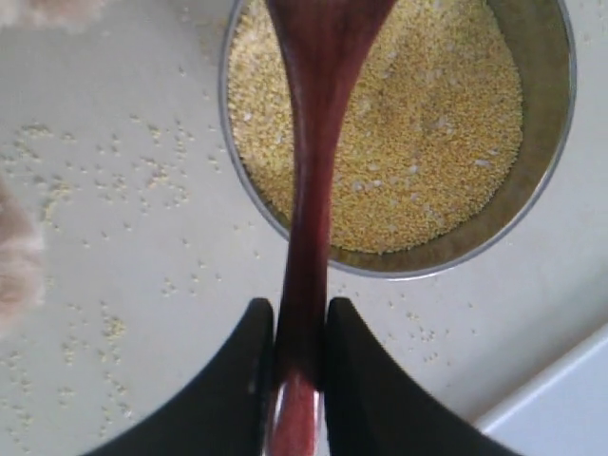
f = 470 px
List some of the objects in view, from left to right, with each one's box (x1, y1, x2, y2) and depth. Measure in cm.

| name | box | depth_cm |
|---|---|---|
| round metal bowl | [219, 0, 577, 279] | 19.0 |
| yellow grain | [228, 0, 522, 253] | 20.7 |
| white tray | [478, 326, 608, 456] | 29.4 |

